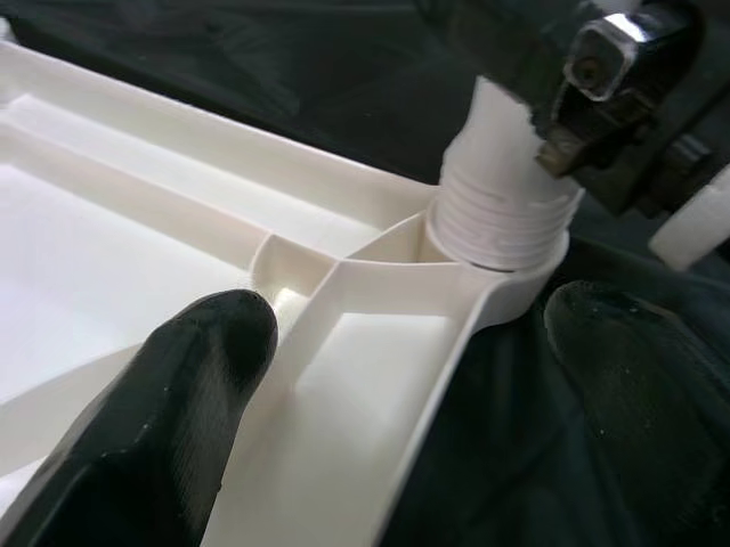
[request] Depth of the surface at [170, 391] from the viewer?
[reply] 2.4 inches
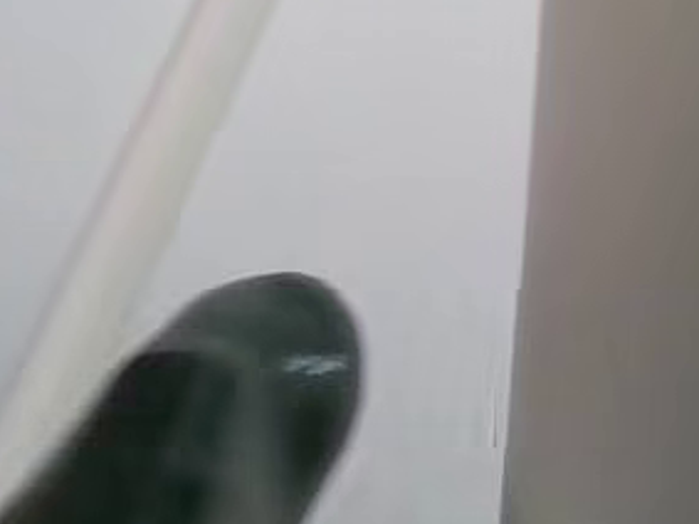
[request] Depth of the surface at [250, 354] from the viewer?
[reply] 3.2 inches
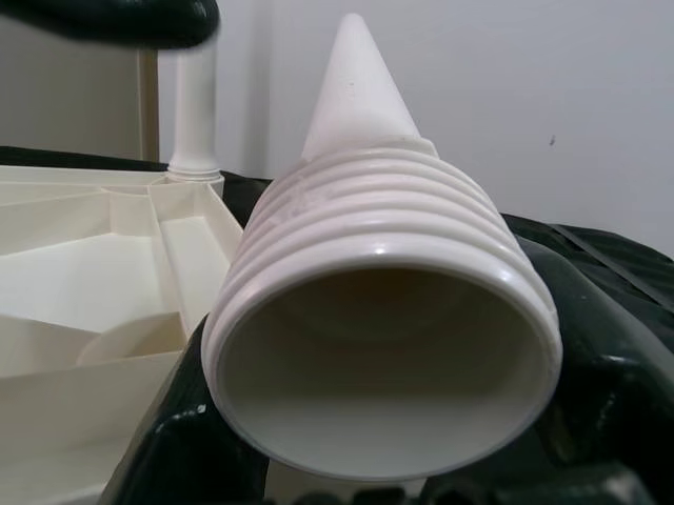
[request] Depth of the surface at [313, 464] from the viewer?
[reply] 2.4 inches
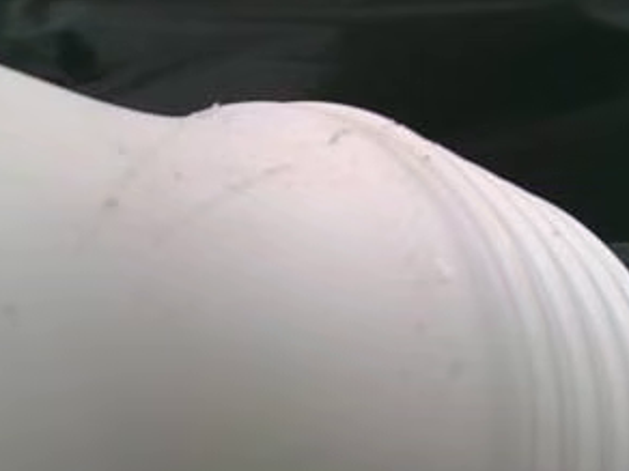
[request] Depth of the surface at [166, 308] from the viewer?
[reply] 2.2 inches
